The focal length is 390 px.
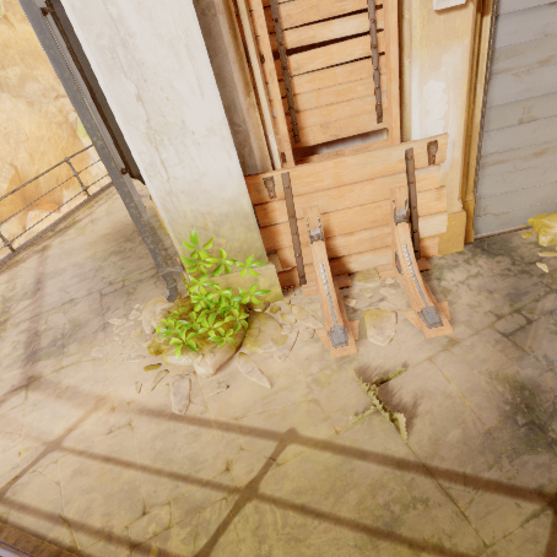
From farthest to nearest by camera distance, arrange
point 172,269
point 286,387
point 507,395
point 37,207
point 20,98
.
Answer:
point 37,207 > point 20,98 > point 172,269 > point 286,387 > point 507,395

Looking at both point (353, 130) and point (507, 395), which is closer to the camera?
point (507, 395)

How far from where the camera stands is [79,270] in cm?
704

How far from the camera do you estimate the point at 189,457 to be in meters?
3.65

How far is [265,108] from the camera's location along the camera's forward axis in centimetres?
416

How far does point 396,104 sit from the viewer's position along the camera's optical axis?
13.4ft

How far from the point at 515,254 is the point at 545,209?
86 centimetres

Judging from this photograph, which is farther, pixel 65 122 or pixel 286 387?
pixel 65 122

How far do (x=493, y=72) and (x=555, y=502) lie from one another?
4038 millimetres

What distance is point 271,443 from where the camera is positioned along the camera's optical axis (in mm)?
3561

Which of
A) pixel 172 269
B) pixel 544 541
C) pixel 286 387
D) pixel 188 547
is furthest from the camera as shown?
pixel 172 269

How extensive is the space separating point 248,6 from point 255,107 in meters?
0.82

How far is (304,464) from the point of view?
3.33m

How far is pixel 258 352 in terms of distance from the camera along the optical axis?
451cm

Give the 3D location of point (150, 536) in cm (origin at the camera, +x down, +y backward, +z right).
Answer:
(212, -315, -104)

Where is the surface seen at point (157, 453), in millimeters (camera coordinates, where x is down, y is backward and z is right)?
(1694, -3760, -1159)

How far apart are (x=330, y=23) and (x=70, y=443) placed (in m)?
4.89

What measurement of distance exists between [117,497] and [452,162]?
484 centimetres

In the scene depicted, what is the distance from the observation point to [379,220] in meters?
4.79

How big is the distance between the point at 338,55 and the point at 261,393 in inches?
136

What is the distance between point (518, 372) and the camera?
3549mm

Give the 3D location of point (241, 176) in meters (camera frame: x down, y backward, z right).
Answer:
(-1.05, -4.17, -0.38)

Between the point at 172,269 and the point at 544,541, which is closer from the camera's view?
the point at 544,541
